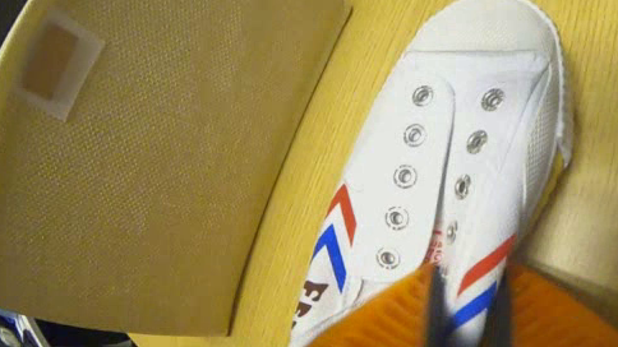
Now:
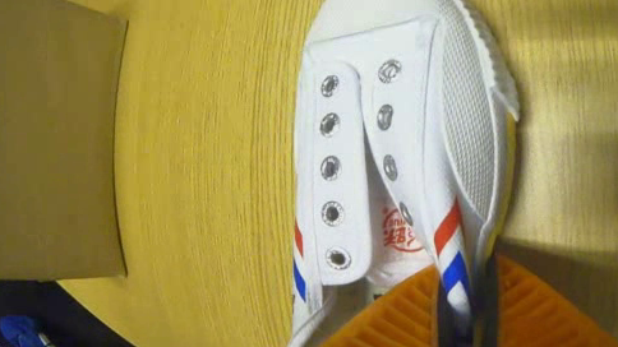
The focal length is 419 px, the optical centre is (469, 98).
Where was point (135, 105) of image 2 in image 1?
[352, 135]
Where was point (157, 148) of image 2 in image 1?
hidden
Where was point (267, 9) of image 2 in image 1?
out of view
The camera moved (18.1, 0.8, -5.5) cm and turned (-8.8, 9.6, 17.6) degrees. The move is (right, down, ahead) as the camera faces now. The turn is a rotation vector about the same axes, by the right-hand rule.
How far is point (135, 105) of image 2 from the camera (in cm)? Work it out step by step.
Same point in image 1: (352, 135)
Lens distortion: too large to triangulate
Depth ≈ 26.8 cm
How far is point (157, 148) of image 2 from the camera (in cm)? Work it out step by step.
Same point in image 1: hidden, so can't triangulate
Depth ≈ 24.9 cm
